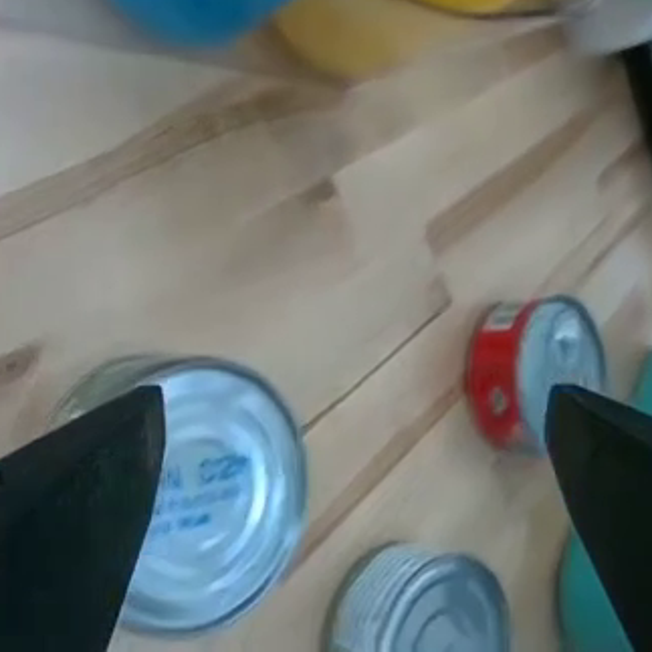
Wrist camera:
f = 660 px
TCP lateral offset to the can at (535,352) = Right: 4.2 in
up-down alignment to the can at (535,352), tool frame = Down: 3.2 in
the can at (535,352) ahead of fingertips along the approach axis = 7.9 in
